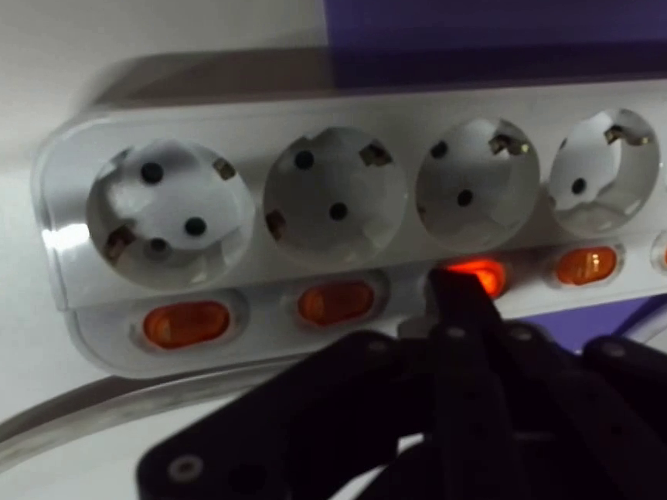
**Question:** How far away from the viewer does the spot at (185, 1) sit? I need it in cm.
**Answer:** That's 16 centimetres.

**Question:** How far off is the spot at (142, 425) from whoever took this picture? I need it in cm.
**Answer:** Close to 20 centimetres.

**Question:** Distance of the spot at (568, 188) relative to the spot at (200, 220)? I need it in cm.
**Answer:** About 12 centimetres, straight-line.

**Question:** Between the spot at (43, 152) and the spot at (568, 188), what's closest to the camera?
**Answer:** the spot at (43, 152)

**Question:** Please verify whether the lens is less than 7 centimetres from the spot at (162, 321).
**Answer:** no

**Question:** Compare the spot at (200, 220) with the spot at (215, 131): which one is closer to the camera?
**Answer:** The spot at (215, 131), it seems.

